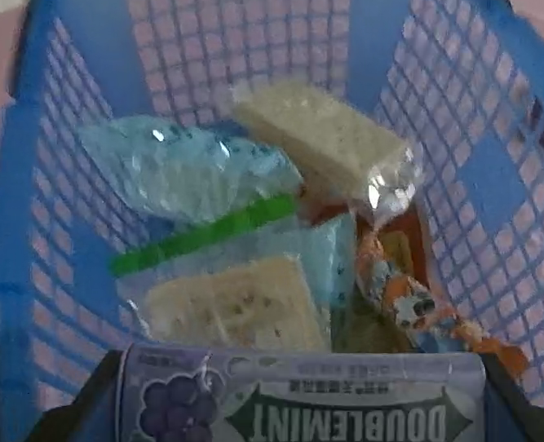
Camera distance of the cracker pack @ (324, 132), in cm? 23.0
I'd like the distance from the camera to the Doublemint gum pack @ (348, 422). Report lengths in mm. 95
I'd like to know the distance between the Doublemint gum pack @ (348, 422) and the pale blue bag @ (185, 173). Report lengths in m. 0.116
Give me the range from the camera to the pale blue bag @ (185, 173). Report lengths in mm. 184
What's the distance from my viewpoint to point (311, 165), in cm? 22.4
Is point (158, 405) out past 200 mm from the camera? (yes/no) no
